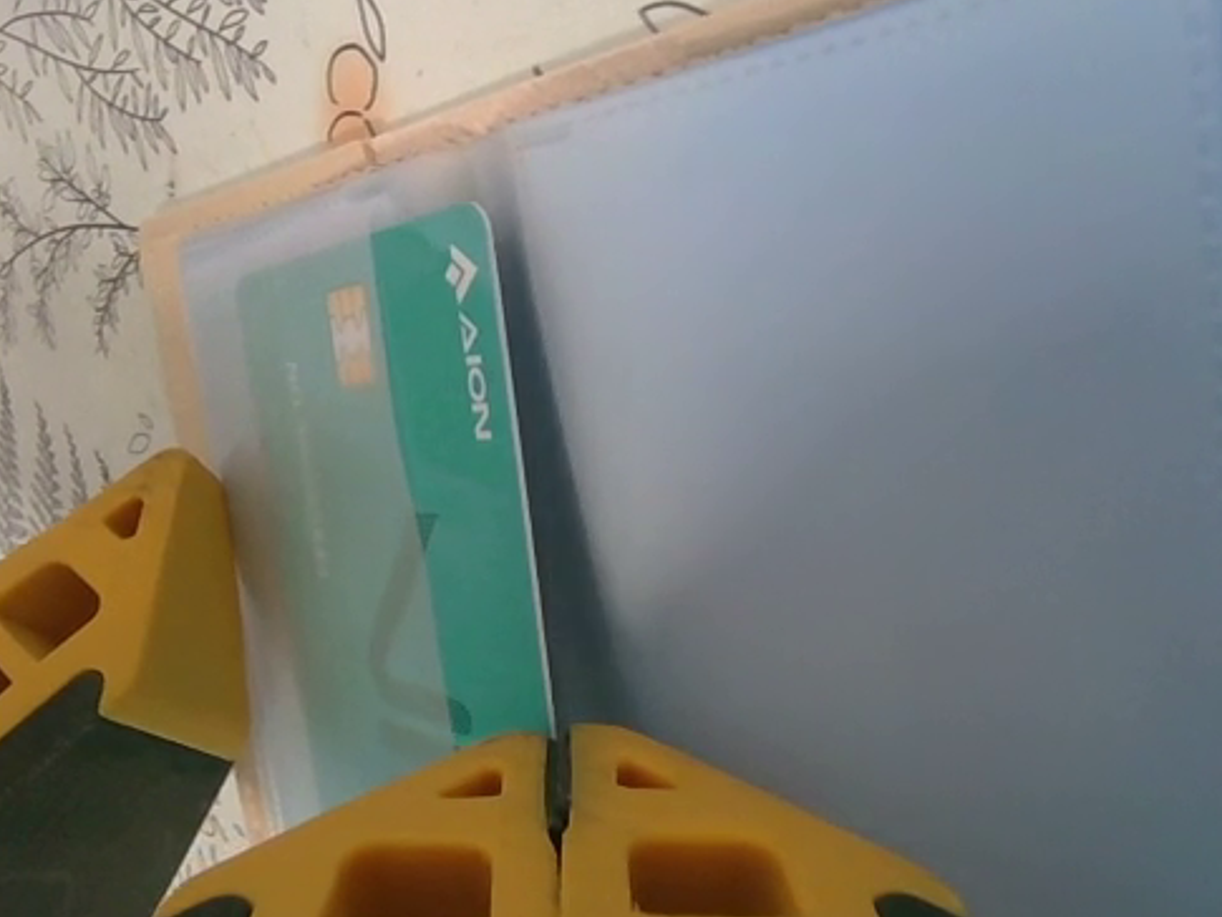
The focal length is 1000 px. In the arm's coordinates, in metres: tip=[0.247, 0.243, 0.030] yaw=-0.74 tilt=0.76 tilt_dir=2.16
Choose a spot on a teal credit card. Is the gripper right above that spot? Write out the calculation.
Teal credit card: pixel (376, 336)
Where the gripper would land: (641, 727)
Offset right in the picture ~ -0.035 m
Offset up in the picture ~ 0.037 m
Picture right, in the arm's axes = (cos(yaw), sin(yaw)) = (cos(-0.74), sin(-0.74)) = (0.738, -0.674)
Picture up, in the arm's axes = (-sin(yaw), cos(yaw)) = (0.674, 0.738)
Move = offset right * picture right + offset up * picture up = -0.035 * (0.738, -0.674) + 0.037 * (0.674, 0.738) = (-0.001, 0.051) m
Goal = tip + move = (0.247, 0.243) + (-0.001, 0.051) = (0.246, 0.294) m
Distance to move = sqrt((-0.001)**2 + 0.051**2) = 0.051 m
Lined up (within 0.02 m)? 0.051 >= 0.02, so no
